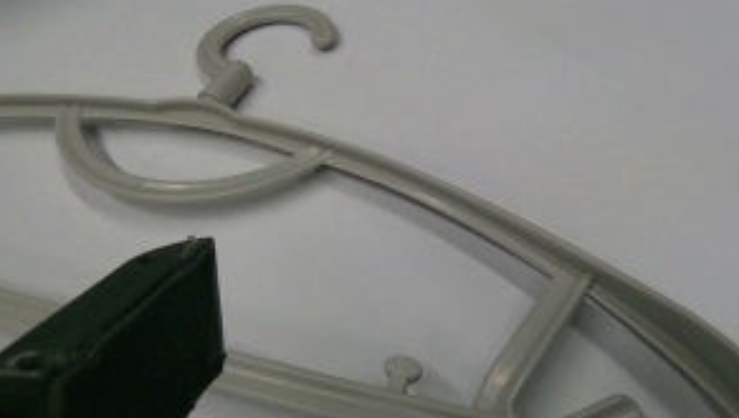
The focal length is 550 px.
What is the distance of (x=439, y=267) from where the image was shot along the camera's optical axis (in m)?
0.178

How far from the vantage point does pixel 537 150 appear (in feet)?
0.673

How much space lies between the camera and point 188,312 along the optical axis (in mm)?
83

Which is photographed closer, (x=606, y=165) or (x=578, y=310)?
(x=578, y=310)

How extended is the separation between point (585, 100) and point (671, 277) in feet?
0.286

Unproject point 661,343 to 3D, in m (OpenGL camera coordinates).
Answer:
(0.084, -0.039, -0.149)

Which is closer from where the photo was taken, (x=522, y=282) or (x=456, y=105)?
(x=522, y=282)

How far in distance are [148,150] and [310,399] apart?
0.131 meters

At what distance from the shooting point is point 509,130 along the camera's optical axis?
214 mm

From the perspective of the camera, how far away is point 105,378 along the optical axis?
0.066 metres

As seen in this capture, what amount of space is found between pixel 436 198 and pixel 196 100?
11.2 cm

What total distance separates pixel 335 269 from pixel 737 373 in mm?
122

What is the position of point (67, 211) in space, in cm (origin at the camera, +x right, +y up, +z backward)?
(-11.2, -0.1, -21.8)

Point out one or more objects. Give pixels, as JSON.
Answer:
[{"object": "grey hanger", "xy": [401, 183]}]

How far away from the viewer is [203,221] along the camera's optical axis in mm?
205

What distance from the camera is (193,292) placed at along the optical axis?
0.085 metres

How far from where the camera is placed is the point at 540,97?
224mm

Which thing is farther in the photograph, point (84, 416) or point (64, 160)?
point (64, 160)
